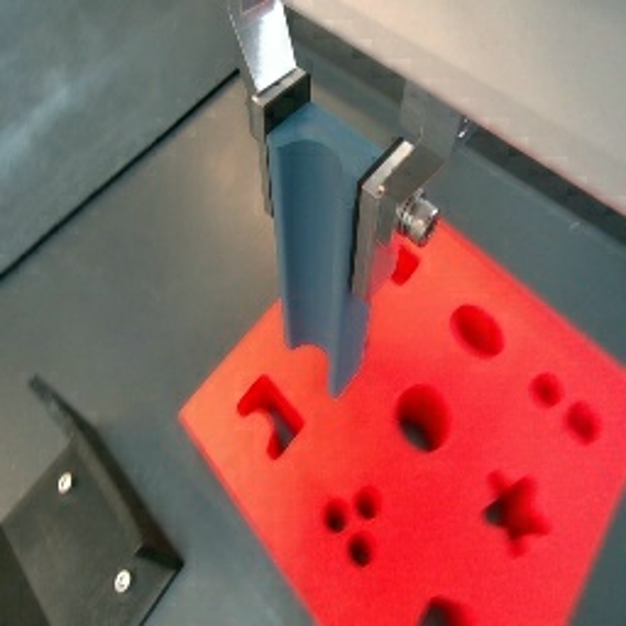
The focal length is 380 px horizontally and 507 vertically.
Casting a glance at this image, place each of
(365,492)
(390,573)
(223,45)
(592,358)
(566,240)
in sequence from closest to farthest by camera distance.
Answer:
(390,573)
(365,492)
(592,358)
(566,240)
(223,45)

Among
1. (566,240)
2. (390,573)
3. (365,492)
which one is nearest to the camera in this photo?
(390,573)

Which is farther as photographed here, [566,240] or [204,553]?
[566,240]

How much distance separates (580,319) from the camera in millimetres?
332

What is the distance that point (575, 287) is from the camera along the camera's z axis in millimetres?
345

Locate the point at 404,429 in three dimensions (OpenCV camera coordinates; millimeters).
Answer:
(75, 66, 290)

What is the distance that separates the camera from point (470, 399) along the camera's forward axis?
256 mm

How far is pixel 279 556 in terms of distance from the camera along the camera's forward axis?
223 millimetres

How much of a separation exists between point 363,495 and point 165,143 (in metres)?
0.373

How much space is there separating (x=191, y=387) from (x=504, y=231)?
316 mm

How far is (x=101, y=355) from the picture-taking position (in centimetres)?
33.8

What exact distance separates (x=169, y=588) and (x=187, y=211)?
0.872 feet

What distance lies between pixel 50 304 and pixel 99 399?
102 millimetres

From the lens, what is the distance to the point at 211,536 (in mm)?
273

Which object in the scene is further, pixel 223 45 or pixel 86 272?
pixel 223 45

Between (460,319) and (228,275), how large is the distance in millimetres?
209

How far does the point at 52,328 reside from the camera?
35.2 cm

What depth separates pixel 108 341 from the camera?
13.53 inches

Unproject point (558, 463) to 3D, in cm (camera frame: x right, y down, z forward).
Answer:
(15.8, 7.1, 23.7)

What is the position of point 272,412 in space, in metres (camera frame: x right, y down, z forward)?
(-0.026, 0.057, 0.295)

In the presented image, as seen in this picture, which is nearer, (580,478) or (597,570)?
(580,478)

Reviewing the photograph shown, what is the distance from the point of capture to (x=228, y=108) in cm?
46.6

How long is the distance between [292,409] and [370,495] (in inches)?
2.61
